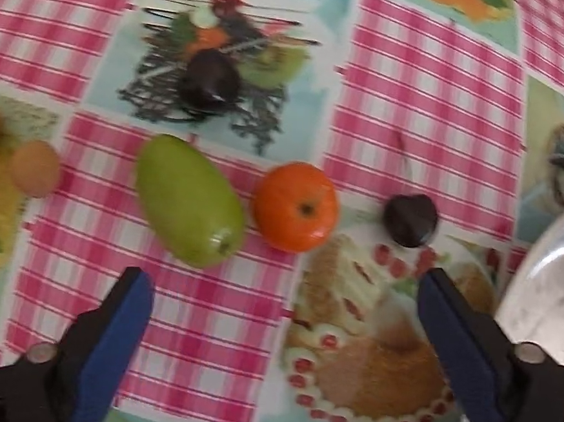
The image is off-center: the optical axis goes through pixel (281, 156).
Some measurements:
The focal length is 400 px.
Query: Give the 3D coordinates of the tangerine relative to the camera origin, in mm, with the axis convention x right, y down, z forward.
Result: 5, 15, 154
Query: Locate the green mango in 3D relative to the camera. Output x, y, z in mm, where the axes are x right, y down, z forward.
Result: -35, 15, 143
Query: What is the position of the dark cherry expressed in the camera frame? Axes: x right, y down, z forward. Answer in mm.
Result: 57, 24, 173
